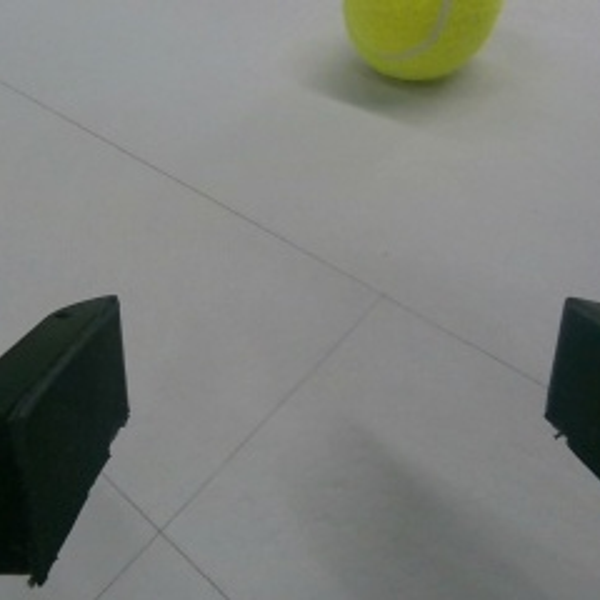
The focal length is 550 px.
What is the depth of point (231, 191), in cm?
20.8
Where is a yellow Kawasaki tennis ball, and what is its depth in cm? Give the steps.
Pixel: (413, 36)
Endpoints: (353, 40), (483, 40)
Size in pixels = 483 − 353 = 130 px
Real size ≈ 5.3 cm
Depth = focal length × real size ÷ size in pixels = 550 × 5.3 ÷ 130 = 22.4 cm
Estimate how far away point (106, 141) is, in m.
0.23
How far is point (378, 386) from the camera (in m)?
0.15
